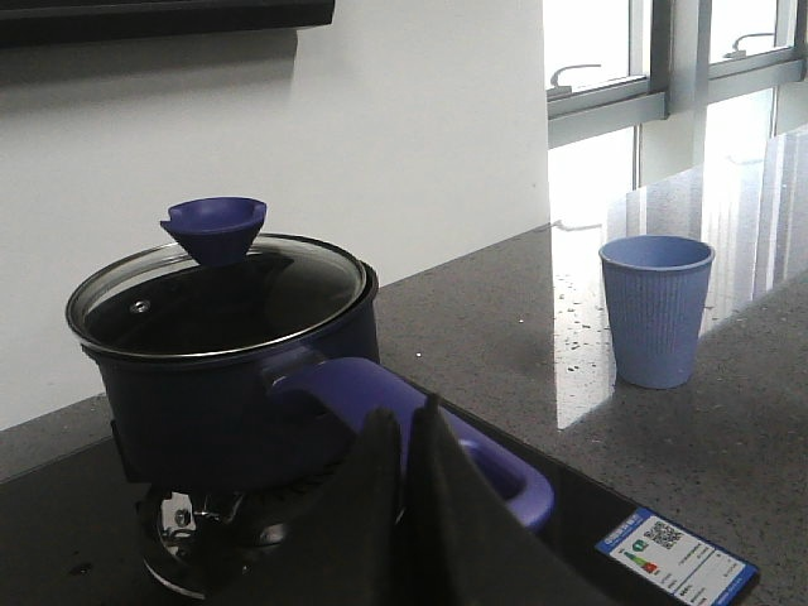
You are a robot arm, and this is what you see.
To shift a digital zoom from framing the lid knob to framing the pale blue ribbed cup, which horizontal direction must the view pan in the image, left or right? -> right
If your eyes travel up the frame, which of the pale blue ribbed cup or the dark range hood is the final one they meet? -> the dark range hood
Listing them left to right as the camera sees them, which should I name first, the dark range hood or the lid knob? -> the dark range hood
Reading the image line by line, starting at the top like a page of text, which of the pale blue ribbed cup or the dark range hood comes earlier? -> the dark range hood
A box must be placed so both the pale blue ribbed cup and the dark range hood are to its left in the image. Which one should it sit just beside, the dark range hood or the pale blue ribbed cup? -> the pale blue ribbed cup
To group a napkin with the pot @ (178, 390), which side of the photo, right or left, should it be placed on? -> left
